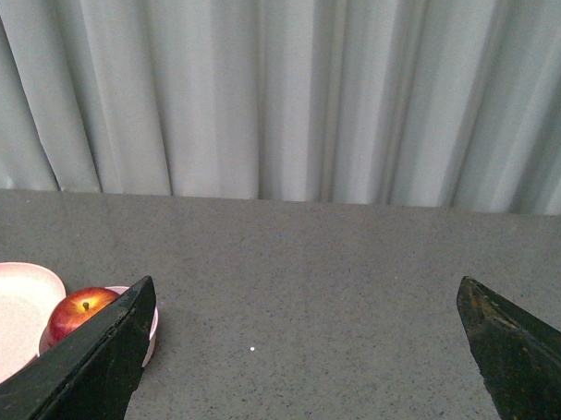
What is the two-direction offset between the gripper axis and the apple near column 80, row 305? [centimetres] Go 19.1 centimetres left and 19.2 centimetres down.
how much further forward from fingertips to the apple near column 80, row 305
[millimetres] I'd say 179 millimetres.
